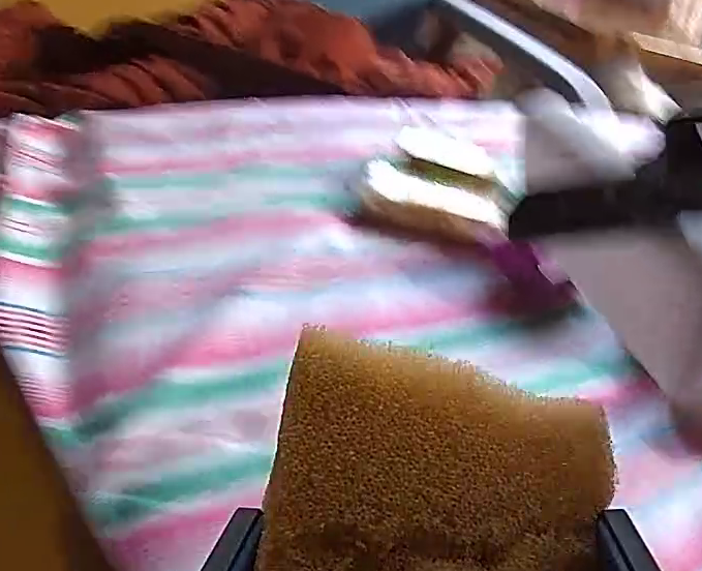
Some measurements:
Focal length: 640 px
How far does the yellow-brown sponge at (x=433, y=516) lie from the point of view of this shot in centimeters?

9.8 centimetres

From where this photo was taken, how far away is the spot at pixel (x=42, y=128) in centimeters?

44.6 centimetres

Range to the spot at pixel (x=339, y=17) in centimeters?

65.9 centimetres

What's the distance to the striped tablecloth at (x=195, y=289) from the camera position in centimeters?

32.2 centimetres

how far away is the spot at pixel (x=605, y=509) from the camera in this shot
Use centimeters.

10.4 centimetres

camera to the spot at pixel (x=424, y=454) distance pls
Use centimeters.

10.3 centimetres

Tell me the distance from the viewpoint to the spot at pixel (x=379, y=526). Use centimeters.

9.6 centimetres

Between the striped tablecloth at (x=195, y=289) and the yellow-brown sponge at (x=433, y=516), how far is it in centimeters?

24.5 centimetres

